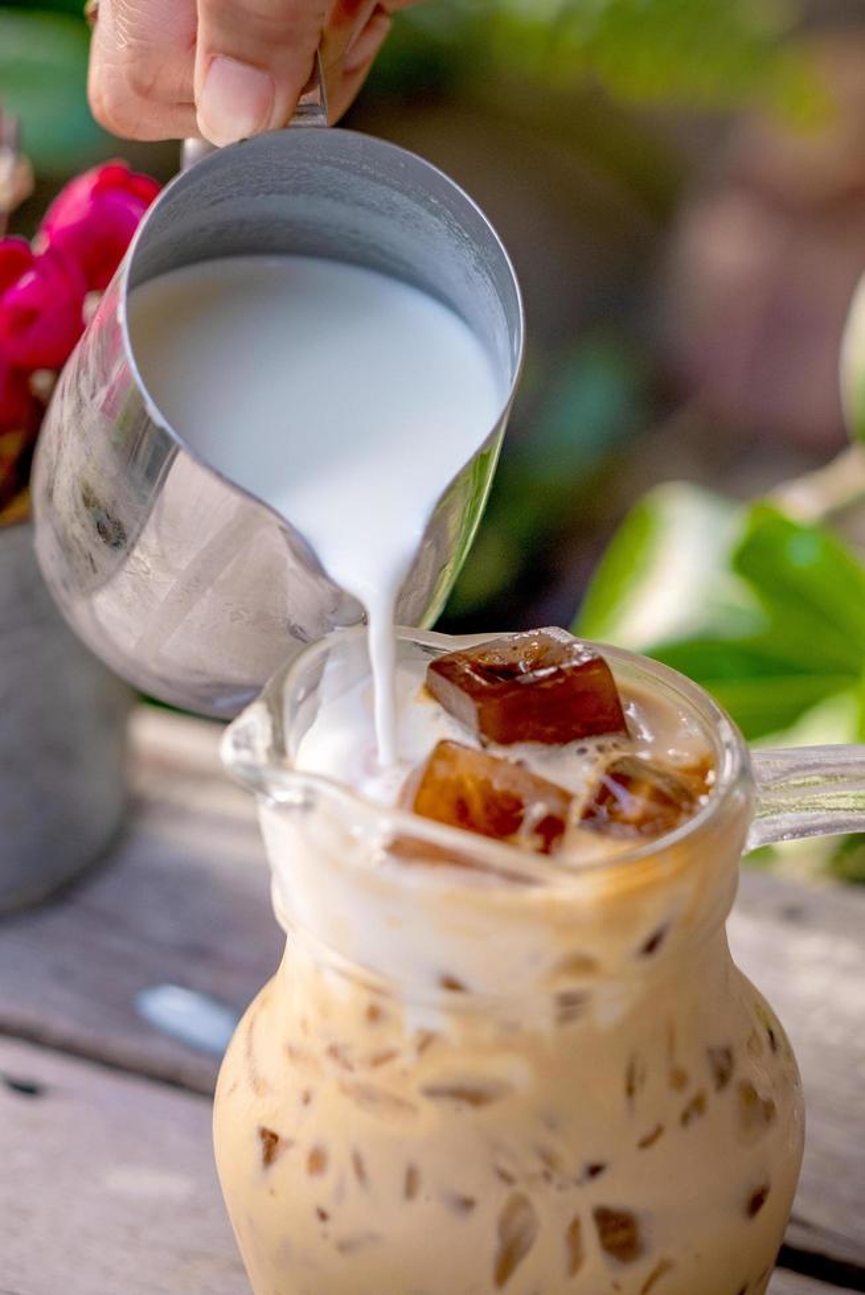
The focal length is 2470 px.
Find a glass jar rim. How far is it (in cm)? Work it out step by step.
Pixel: (441, 835)
Opposite edges: (222, 748), (750, 784)
Size in pixels = sqrt((750 - 222)**2 + (784 - 748)**2) = 529 px
True size ~ 7.6 cm
Depth = focal length * true size / size in pixels = 2470 * 7.6 / 529 = 35.5 cm
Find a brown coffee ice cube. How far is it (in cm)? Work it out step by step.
Pixel: (529, 689)
Opposite edges: (426, 678), (619, 699)
Size in pixels = sqrt((619 - 426)**2 + (699 - 678)**2) = 194 px
True size ~ 2.9 cm
Depth = focal length * true size / size in pixels = 2470 * 2.9 / 194 = 36.9 cm
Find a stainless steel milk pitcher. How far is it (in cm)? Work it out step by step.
Pixel: (192, 522)
Opposite edges: (121, 673), (386, 146)
Size in pixels = sqrt((386 - 121)**2 + (673 - 146)**2) = 590 px
True size ~ 10.1 cm
Depth = focal length * true size / size in pixels = 2470 * 10.1 / 590 = 42.3 cm
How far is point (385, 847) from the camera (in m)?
0.346
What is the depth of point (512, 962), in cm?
34.5
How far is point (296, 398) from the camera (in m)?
0.428
